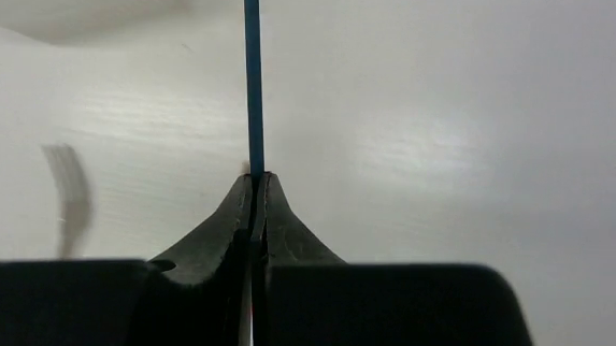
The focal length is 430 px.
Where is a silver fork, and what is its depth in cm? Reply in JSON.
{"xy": [72, 185], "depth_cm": 29.4}
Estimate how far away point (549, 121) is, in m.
0.248
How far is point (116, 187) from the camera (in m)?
0.289
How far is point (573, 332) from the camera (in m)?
0.245
